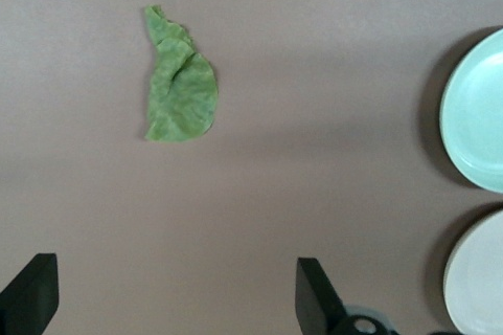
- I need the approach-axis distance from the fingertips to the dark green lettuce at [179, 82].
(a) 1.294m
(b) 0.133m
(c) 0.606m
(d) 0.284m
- d
